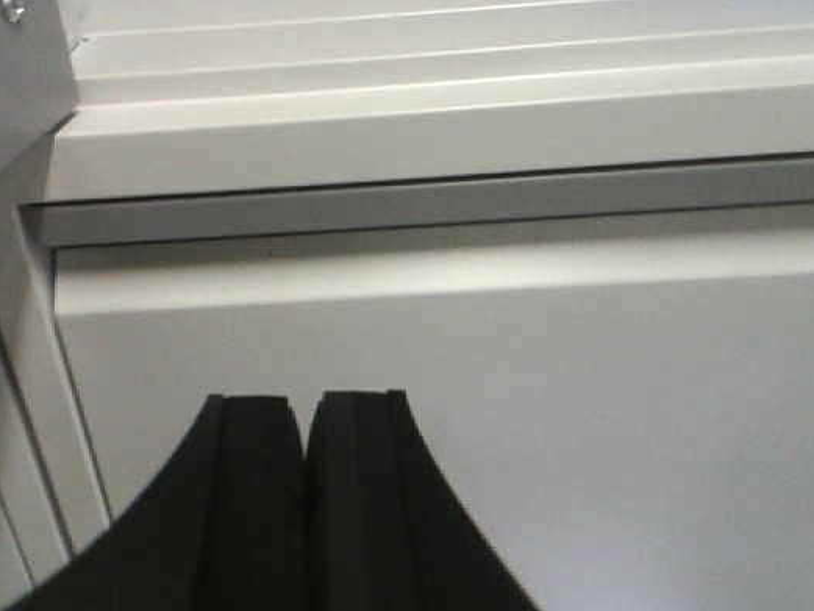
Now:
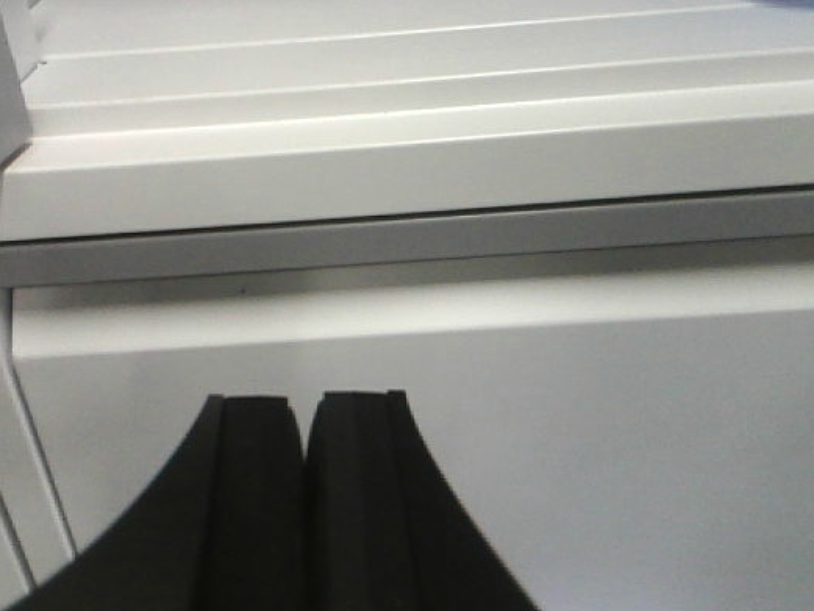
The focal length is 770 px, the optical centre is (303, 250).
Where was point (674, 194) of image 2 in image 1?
[674, 162]
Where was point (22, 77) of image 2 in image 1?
[69, 49]
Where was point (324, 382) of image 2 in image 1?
[344, 339]
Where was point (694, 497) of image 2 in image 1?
[694, 455]
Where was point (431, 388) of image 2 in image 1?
[443, 349]
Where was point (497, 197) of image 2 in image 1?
[508, 163]
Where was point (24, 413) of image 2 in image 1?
[64, 367]
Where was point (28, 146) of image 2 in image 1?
[76, 113]
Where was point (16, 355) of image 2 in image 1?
[58, 312]
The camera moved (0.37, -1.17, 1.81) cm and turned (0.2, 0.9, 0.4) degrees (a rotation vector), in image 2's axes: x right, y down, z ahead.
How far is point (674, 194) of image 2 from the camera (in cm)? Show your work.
Same point in image 1: (674, 162)
Lens distortion: small
Without the rotation = (674, 162) rotated by (-0.2, -0.9, -0.4) degrees = (658, 163)
Parallax in y = 163 - 194 = -31 px
Pixels from centre = 163 - 250 = -87 px
Depth = (focal length · move down - pixels from centre · move ahead) / parallax = (770 · (-1.17) - (-87) · 1.81) / (-31) = (-900.9 - (-157.47)) / (-31) = -743.43 / (-31) = 24.0 cm
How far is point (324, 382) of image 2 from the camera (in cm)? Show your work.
Same point in image 1: (344, 339)
Lens distortion: small
Without the rotation = (344, 339) rotated by (-0.2, -0.9, -0.4) degrees = (333, 341)
Parallax in y = 341 - 382 = -41 px
Pixels from centre = 341 - 250 = 91 px
Depth = (focal length · move down - pixels from centre · move ahead) / parallax = (770 · (-1.17) - 91 · 1.81) / (-41) = (-900.9 - 164.71) / (-41) = -1065.61 / (-41) = 26.0 cm
